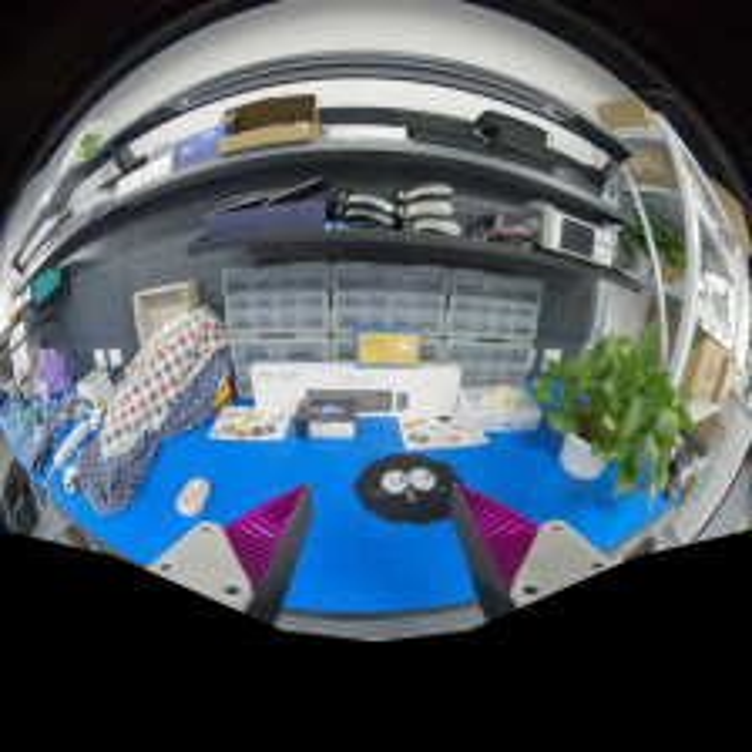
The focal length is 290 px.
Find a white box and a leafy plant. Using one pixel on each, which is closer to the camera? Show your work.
White box: pixel (276, 387), depth ≈ 73.2 cm
Leafy plant: pixel (616, 397), depth ≈ 38.8 cm
Depths: 38.8 < 73.2
Answer: leafy plant
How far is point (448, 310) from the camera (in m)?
0.732
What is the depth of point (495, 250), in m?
0.527
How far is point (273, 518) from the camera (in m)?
0.114
